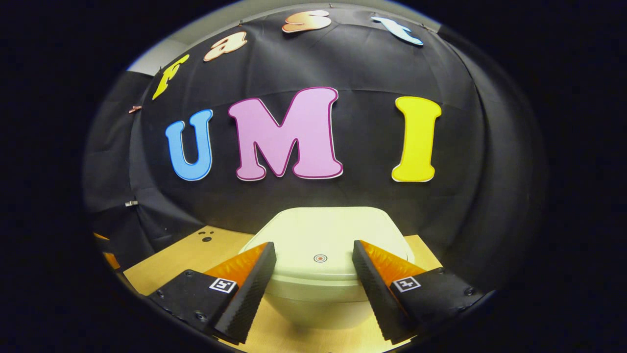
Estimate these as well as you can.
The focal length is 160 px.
Question: camera to the spot at pixel (x=389, y=126) longer than camera to the spot at pixel (x=403, y=193)?
Answer: No

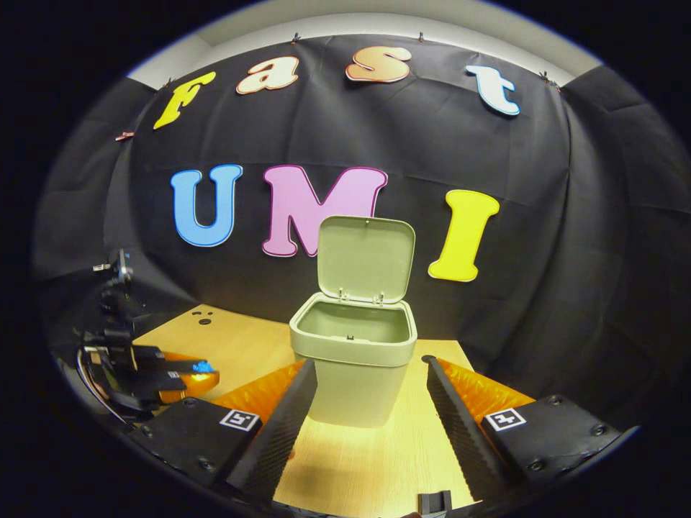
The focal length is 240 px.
Question: camera to the spot at pixel (x=502, y=272) longer than camera to the spot at pixel (x=443, y=97)?
Answer: Yes

